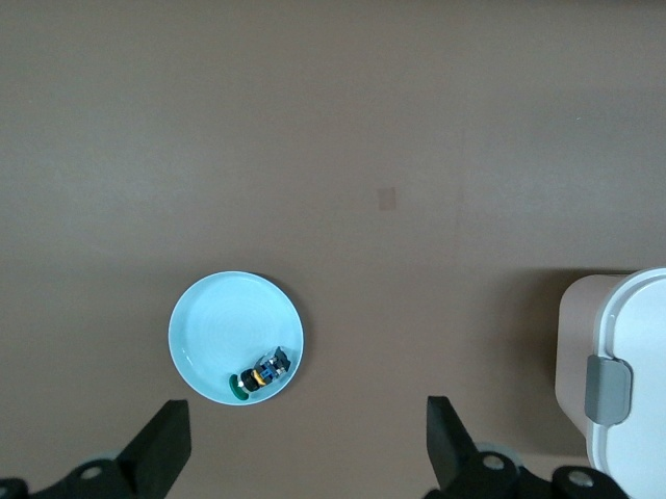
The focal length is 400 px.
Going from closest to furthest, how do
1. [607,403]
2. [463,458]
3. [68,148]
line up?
[463,458] → [607,403] → [68,148]

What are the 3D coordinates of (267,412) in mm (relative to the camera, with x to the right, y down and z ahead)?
(-96, 223, 566)

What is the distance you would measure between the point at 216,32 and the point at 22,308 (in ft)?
1.562

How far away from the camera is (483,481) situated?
0.316 ft

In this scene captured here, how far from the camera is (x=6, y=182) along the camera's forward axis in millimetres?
562

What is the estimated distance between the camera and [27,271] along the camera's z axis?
571 mm

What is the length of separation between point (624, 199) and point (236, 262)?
0.517 metres

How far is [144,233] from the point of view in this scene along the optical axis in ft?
1.825

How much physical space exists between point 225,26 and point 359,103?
0.205 m

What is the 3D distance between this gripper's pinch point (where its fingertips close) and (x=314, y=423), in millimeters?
436

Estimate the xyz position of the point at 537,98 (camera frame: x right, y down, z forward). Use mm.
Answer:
(258, -200, 513)

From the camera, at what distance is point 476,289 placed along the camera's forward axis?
0.536 meters

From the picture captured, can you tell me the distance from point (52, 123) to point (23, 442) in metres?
0.466

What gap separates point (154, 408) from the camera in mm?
575

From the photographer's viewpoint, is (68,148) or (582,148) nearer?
(582,148)

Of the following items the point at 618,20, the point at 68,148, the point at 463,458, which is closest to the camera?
the point at 463,458

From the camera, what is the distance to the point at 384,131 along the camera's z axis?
0.527m

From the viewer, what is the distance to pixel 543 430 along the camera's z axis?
54.4 centimetres

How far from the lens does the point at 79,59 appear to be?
0.543 m

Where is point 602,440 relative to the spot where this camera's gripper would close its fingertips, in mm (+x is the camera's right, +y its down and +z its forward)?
(271, 121, 227)

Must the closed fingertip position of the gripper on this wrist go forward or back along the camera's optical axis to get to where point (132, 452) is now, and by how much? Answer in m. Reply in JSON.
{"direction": "back", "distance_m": 0.050}

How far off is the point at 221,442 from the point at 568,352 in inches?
18.78

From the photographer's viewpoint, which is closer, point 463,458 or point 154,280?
point 463,458

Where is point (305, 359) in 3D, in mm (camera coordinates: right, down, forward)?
(-43, 145, 557)

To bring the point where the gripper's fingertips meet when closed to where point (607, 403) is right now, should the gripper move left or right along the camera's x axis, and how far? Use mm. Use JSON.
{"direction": "right", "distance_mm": 271}

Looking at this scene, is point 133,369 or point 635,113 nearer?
point 635,113

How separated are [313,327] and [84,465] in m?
0.452
